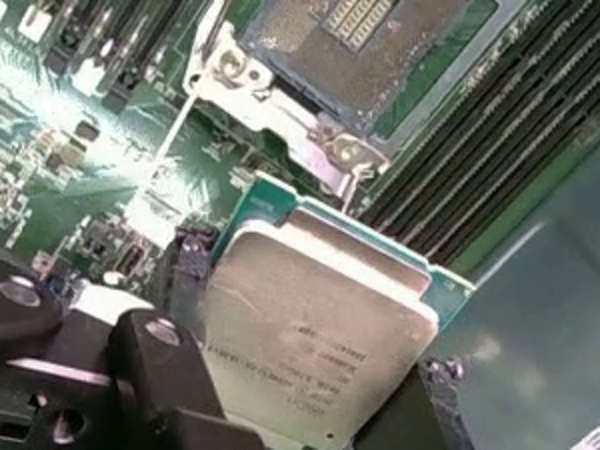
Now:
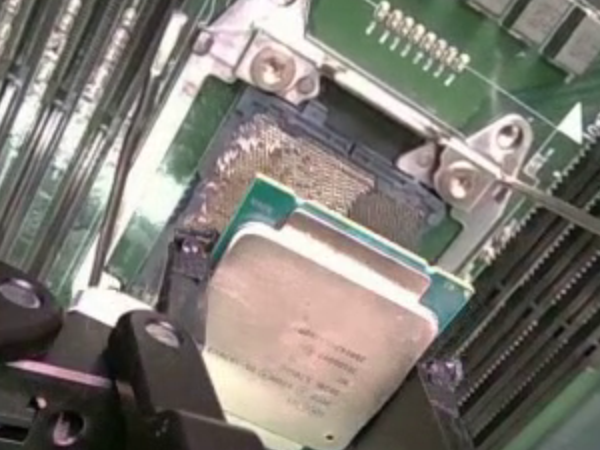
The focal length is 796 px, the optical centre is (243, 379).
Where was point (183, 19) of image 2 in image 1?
out of view
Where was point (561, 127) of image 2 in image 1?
out of view
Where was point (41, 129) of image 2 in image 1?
out of view
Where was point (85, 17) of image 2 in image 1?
out of view
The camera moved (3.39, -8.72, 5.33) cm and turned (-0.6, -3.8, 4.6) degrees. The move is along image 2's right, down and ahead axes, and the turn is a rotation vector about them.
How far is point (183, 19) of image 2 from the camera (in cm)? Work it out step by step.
Same point in image 1: out of view, so can't triangulate
Depth ~ 15.4 cm
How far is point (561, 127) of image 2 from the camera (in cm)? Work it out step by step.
Same point in image 1: out of view, so can't triangulate
Depth ~ 16.5 cm
